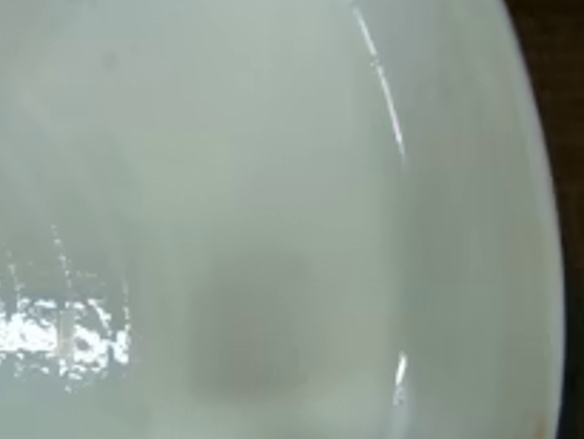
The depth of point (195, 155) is 11.8 cm.
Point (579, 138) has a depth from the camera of 11.5 cm.
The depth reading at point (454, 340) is 11.7 cm.
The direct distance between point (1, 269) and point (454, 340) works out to 6.1 cm.
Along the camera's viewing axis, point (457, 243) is 11.6 cm out.
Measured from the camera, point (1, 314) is 12.5 cm away.
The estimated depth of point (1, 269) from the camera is 12.4 cm.
